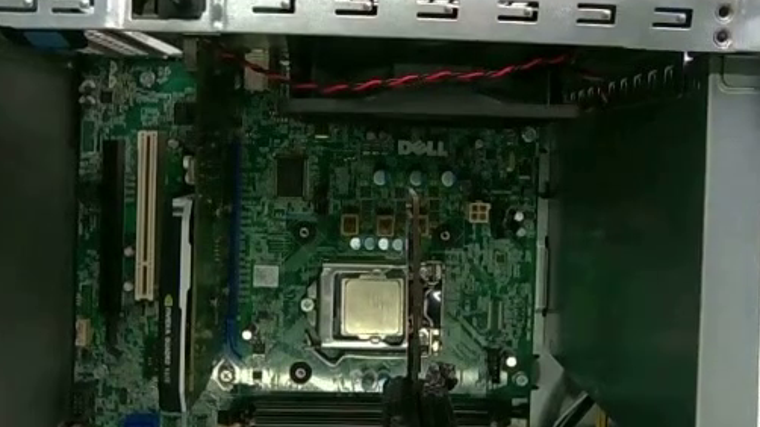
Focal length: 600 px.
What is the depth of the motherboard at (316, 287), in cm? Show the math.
True span ≈ 24.3 cm
Edge pixels: (77, 276), (532, 297)
Apparent span = √((532 − 77)² + (297 − 276)²) = 455 px
Distance from the camera = focal length × true span ÷ apparent span = 600 × 24.3 ÷ 455 = 32.0 cm
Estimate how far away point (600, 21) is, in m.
0.166
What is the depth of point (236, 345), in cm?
31.3
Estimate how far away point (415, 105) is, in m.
0.177
